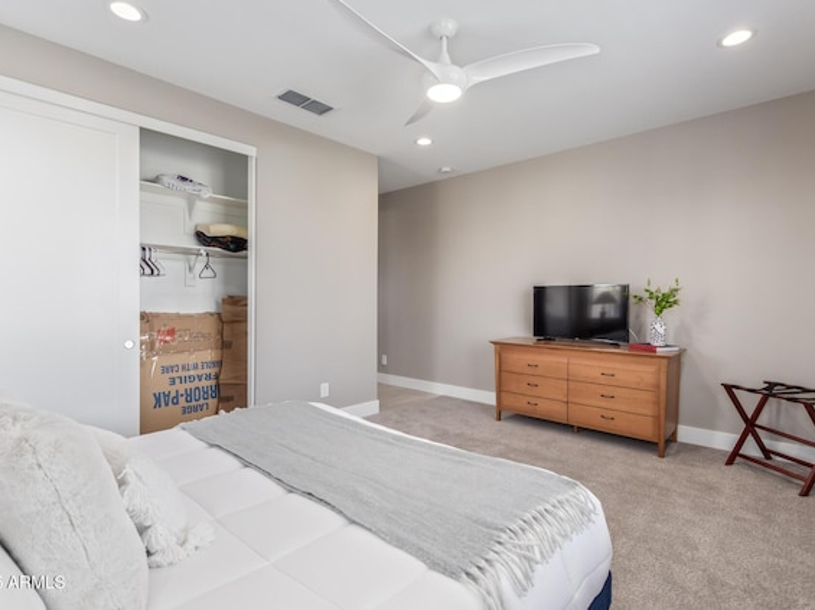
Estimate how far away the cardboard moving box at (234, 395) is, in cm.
333.4
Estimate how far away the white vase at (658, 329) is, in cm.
334.2
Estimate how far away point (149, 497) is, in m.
1.001
